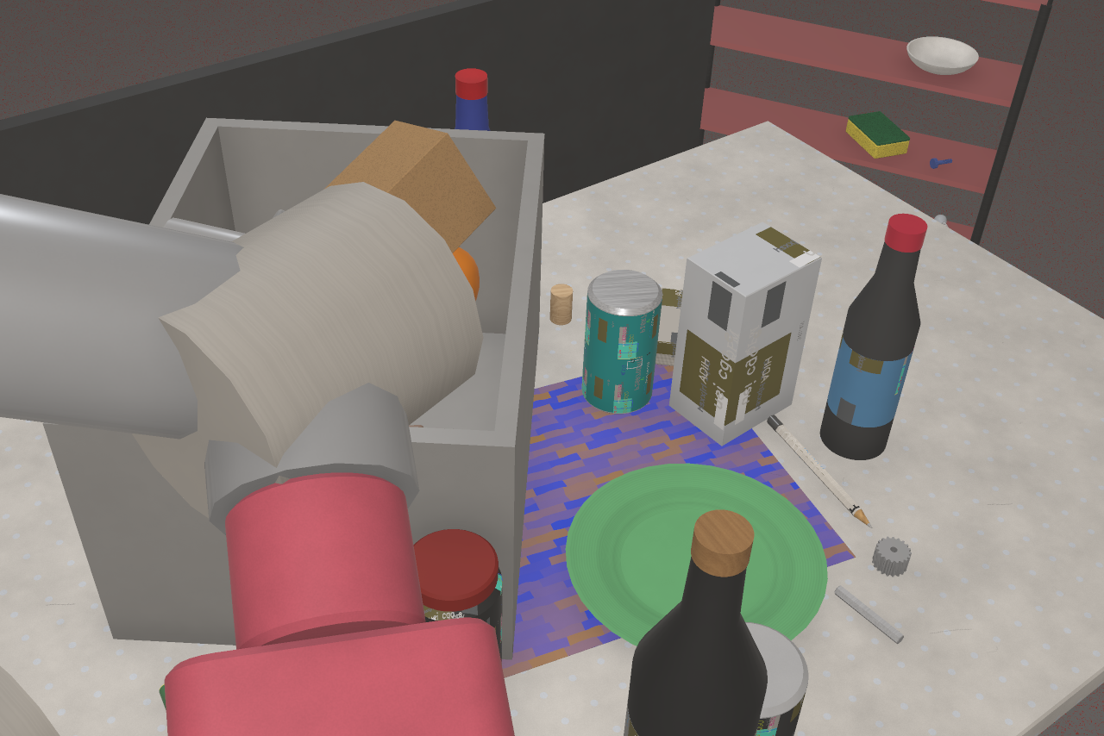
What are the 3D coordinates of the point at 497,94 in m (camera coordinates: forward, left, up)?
(1.441, 0.065, 0.324)

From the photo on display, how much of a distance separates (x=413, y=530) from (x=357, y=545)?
1.221 feet

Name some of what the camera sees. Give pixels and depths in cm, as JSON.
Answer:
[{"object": "can", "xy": [621, 340], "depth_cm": 106.1}, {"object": "box", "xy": [742, 331], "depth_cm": 100.9}]

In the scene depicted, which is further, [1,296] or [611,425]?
[611,425]

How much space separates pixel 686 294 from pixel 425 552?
36.8cm

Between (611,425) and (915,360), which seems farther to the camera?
(915,360)

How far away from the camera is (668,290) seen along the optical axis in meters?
1.224

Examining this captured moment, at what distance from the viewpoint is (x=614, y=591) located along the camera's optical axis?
95.0 centimetres

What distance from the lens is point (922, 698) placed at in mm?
894

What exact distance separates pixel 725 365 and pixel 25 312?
696mm

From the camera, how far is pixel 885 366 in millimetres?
1015

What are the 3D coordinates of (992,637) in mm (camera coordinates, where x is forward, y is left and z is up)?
(939, -339, -208)

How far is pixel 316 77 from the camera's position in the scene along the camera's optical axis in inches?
50.42

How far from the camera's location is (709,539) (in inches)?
23.84

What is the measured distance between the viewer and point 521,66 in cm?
144.0

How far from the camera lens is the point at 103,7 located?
394.3 centimetres

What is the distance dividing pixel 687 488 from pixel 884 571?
6.83 inches

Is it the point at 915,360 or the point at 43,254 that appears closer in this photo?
the point at 43,254
